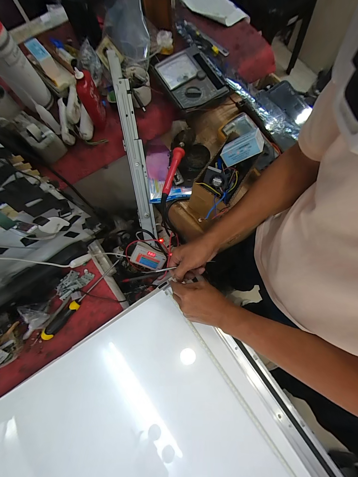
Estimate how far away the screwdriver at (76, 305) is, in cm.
49.2
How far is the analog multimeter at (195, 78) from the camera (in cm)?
48.2
